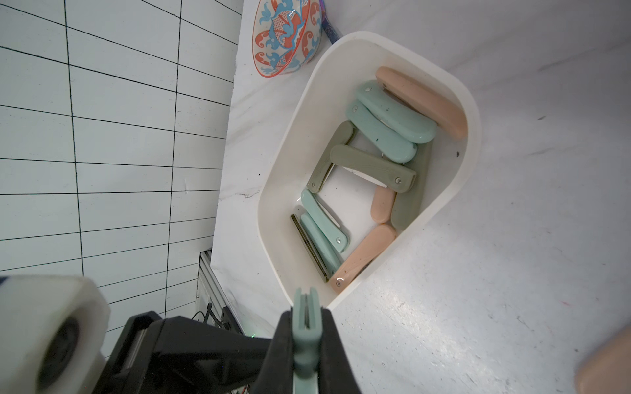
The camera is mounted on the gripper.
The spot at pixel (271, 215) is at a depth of 12.2 in.
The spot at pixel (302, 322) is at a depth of 3.2 in.
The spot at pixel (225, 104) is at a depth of 22.5 in.
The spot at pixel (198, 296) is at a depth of 27.4 in.
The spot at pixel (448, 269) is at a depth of 7.6 in.
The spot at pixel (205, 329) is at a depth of 5.0 in.
